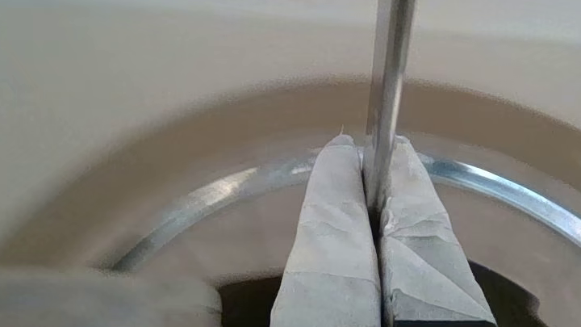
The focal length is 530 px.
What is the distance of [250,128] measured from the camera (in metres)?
0.230

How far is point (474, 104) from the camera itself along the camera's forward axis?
0.235m

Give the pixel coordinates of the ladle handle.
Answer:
[394, 31]

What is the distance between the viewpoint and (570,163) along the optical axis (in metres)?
0.216

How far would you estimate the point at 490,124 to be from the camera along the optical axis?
0.228 meters

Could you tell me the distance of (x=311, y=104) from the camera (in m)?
0.238

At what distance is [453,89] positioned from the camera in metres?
0.241
